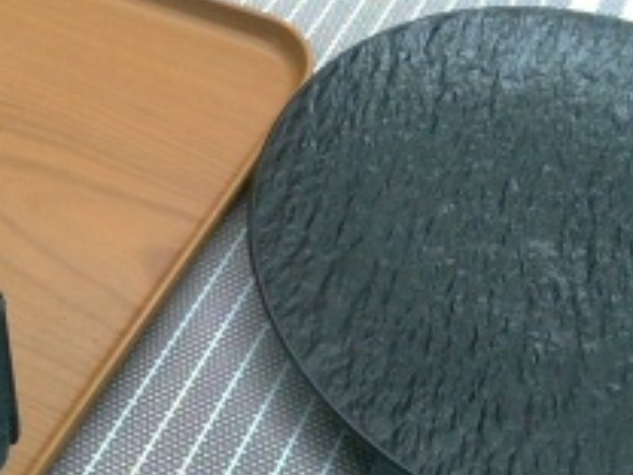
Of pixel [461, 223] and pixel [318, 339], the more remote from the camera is pixel [461, 223].
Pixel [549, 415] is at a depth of 19.4 cm.
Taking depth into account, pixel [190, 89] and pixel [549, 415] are 18.7 cm apart.
